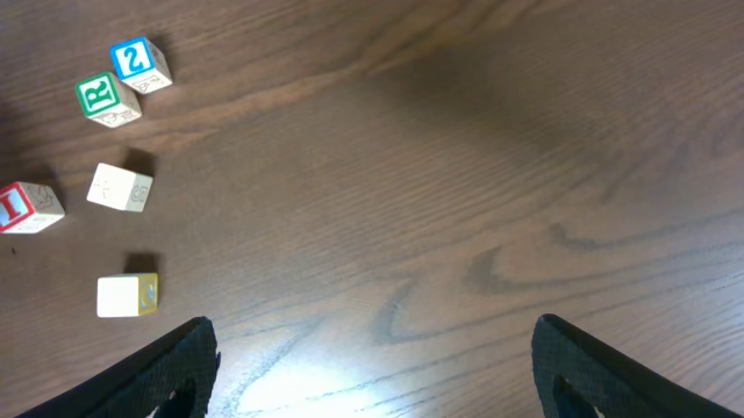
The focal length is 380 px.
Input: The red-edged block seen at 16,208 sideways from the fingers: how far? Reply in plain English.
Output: 27.1cm left to line up with the red-edged block seen at 16,208.
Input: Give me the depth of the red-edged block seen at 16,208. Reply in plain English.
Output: The depth is 28.6cm.
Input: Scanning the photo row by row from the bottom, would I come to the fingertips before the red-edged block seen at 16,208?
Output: Yes.
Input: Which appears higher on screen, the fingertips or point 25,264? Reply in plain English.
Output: Point 25,264 is higher in the photo.
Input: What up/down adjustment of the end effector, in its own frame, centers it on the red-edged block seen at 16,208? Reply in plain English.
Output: In the end effector's frame, the vertical correction needed to align with the red-edged block seen at 16,208 is 4.8cm down.
